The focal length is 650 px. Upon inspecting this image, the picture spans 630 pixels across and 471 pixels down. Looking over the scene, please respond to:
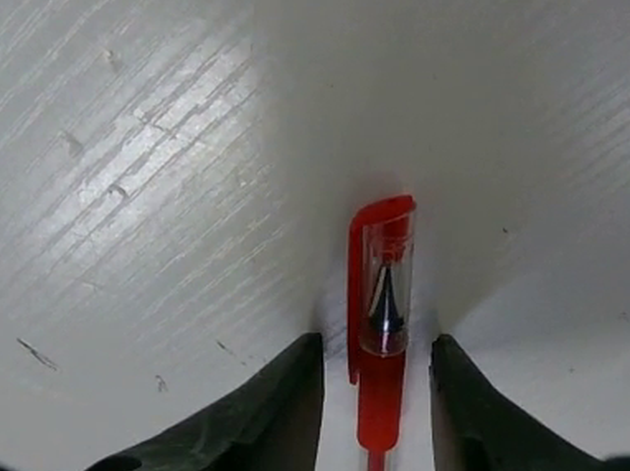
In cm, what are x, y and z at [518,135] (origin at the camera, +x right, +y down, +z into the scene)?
(3.9, -1.9, 12.0)

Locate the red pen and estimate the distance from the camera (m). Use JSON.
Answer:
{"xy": [383, 320], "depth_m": 0.137}

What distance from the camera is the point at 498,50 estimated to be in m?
0.113

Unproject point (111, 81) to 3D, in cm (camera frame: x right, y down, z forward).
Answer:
(-3.6, -2.7, 12.2)

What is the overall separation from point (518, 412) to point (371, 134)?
0.058 meters

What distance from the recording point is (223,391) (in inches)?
6.20

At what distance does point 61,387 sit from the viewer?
0.160 m

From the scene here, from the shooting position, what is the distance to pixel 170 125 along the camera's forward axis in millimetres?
125

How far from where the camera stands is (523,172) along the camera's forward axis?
12.4 cm

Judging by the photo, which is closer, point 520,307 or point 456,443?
point 456,443

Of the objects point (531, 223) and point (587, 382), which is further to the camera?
point (587, 382)

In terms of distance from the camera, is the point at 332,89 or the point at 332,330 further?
the point at 332,330

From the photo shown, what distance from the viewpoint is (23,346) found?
154 mm

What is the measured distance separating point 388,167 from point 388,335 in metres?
0.037

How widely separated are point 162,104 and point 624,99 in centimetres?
8.5

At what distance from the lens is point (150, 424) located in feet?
0.539

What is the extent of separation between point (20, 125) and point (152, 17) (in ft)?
0.111

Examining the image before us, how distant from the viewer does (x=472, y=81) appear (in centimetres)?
11.6
